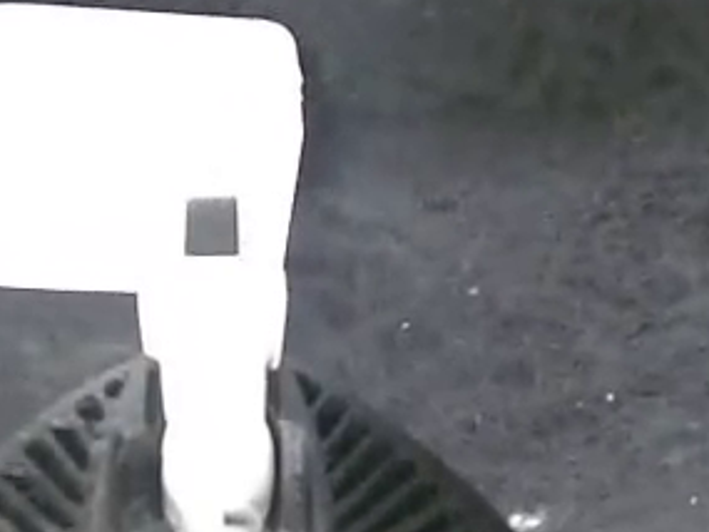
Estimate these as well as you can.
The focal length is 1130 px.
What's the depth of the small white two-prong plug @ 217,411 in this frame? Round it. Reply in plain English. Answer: The camera is 12 centimeters from the small white two-prong plug @ 217,411.
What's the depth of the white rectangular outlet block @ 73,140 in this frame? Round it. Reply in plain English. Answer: The camera is 12 centimeters from the white rectangular outlet block @ 73,140.
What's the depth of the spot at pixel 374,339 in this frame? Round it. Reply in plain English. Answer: The camera is 17 centimeters from the spot at pixel 374,339.
